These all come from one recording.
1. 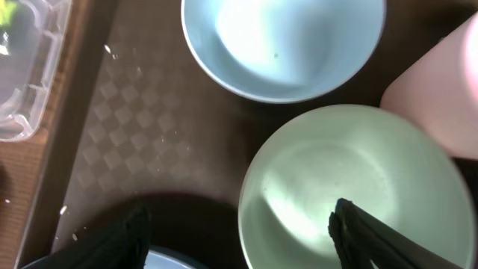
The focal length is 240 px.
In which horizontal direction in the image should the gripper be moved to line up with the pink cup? right
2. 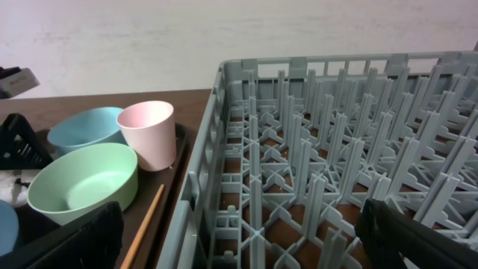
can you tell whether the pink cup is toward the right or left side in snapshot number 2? left
